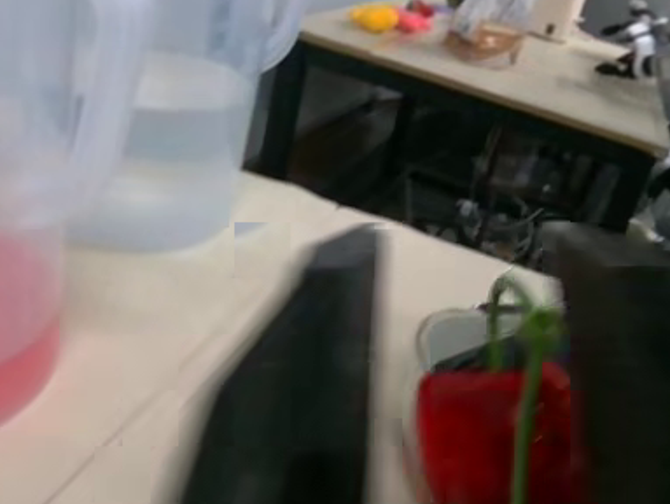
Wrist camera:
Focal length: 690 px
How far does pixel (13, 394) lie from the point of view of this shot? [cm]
39.2cm.
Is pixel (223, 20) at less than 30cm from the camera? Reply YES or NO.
NO.
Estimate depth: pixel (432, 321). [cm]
41.9cm.
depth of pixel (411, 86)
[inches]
51.5in.
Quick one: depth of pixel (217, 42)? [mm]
513mm.
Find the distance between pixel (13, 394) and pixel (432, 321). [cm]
23.5cm.
